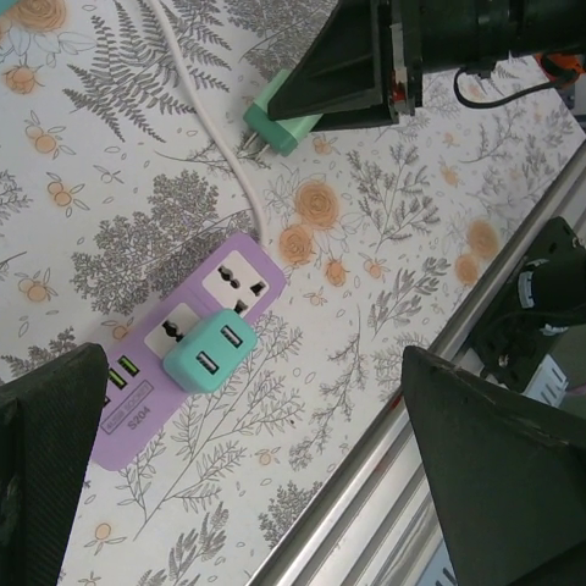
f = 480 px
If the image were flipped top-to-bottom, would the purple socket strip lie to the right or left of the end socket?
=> Left.
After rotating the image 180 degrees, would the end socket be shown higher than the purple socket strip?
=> No.
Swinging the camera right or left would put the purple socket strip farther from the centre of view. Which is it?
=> Right.
